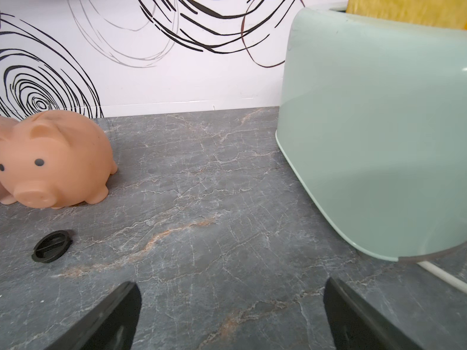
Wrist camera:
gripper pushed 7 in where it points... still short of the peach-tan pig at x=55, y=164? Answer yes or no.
no
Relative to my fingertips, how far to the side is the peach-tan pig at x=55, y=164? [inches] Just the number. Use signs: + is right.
-7.4
